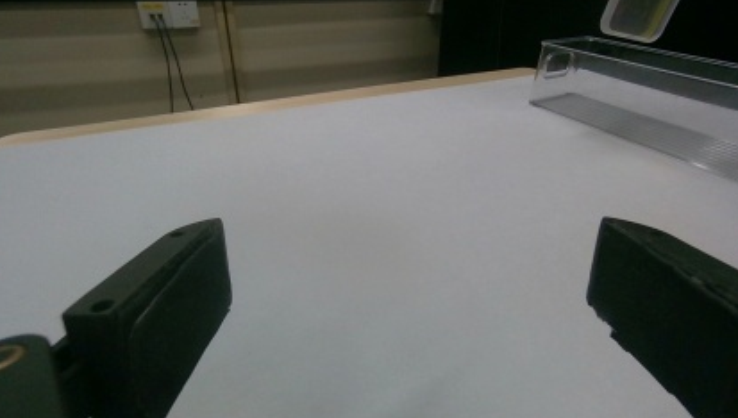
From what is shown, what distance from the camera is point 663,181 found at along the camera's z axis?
32.8 cm

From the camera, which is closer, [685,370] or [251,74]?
[685,370]

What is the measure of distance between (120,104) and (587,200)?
1438mm

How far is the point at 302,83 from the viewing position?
5.316 feet

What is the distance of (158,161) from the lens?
32.4 cm

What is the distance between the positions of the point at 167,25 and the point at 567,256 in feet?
4.62

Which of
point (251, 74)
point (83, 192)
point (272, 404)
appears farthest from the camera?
point (251, 74)

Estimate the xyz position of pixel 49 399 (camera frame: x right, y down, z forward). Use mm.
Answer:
(-39, 23, 47)

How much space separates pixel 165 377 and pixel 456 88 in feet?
1.72

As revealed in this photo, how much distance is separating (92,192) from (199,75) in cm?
126.2

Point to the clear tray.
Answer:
(653, 102)

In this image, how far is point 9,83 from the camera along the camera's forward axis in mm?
1108

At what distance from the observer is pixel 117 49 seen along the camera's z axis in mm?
1206

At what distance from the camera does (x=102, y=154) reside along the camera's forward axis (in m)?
0.33

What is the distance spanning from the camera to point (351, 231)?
256mm

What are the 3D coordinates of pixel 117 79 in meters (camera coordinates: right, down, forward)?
(-0.810, -0.416, 1.243)

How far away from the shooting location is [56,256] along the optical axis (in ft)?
0.74

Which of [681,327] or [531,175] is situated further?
[531,175]
